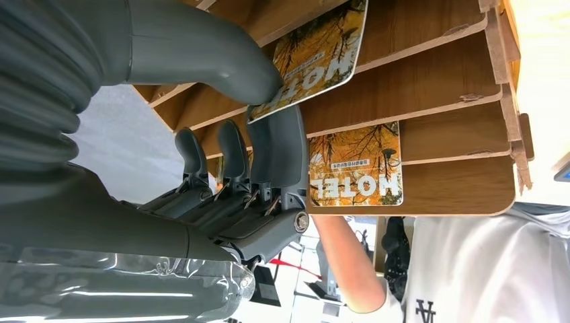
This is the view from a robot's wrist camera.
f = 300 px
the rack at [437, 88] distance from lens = 116 mm
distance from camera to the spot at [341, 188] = 159 mm
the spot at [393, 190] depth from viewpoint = 139 mm
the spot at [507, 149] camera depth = 115 mm
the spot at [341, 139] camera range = 163 mm
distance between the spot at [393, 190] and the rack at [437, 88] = 48 mm
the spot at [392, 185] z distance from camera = 140 mm
